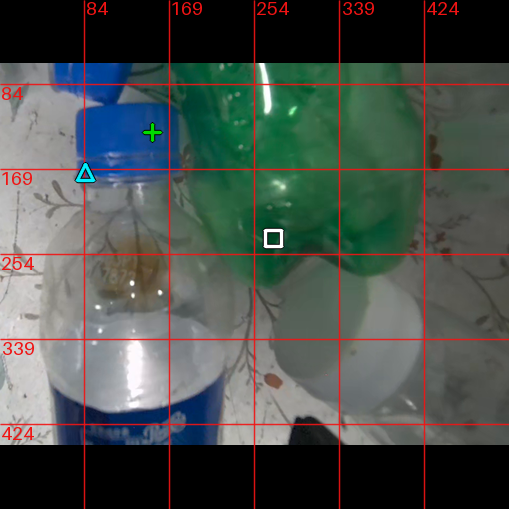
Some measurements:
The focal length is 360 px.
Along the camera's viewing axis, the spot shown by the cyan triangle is 88 millimeters out.
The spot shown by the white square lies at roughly 95 millimeters from the camera.
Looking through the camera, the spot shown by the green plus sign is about 90 millimeters away.
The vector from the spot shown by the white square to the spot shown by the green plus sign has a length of 40 millimeters.
